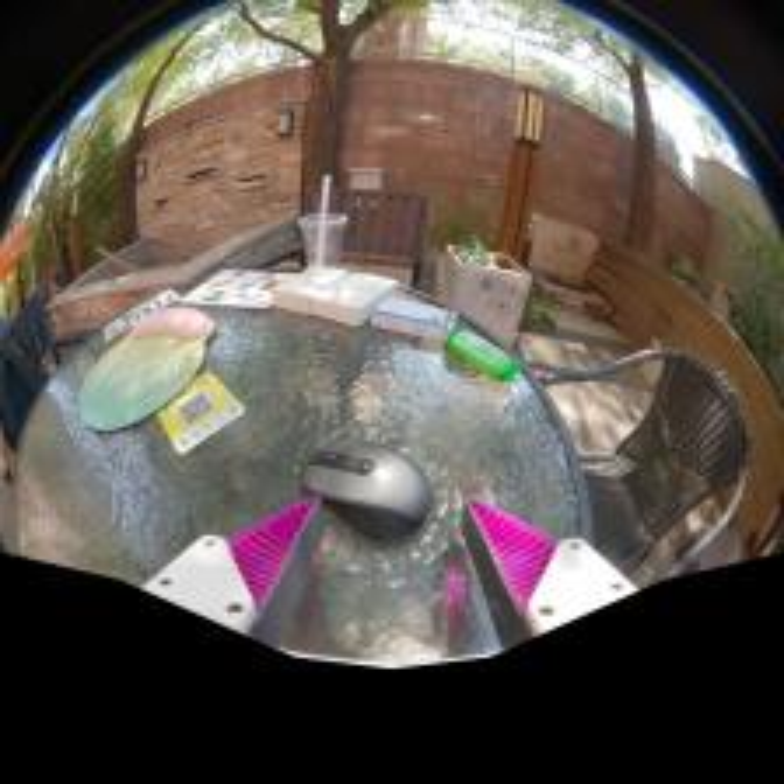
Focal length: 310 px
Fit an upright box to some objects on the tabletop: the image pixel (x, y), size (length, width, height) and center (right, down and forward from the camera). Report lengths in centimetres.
gray computer mouse: [372, 488]; [8.7, 5.6, 3.0]; [-1.7, 6.7, 20.5] cm

